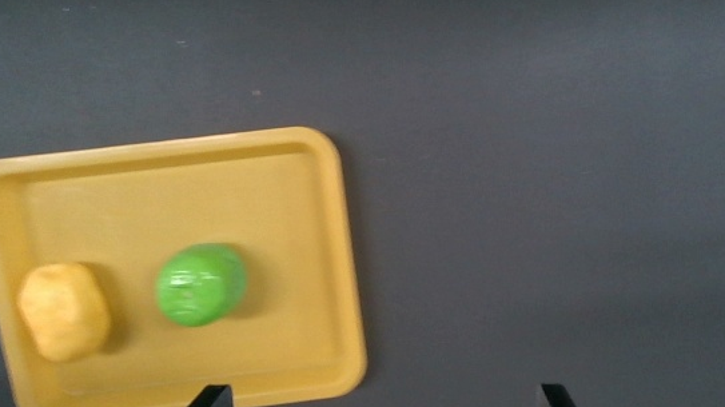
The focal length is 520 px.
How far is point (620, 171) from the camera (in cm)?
52.9
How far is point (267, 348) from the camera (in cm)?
52.6
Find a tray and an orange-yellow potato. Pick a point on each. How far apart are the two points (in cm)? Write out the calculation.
Tray: at (119, 208), depth: about 49.7 cm
Orange-yellow potato: at (60, 299), depth: about 46.3 cm
Gap in the image plane: about 9.0 cm
Depth gap = 49.7 - 46.3 = 3.4 cm
Total distance = sqrt(gap in the image plane^2 + depth gap^2) = sqrt(9.0^2 + 3.4^2) = 9.6 cm
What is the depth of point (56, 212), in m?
0.493
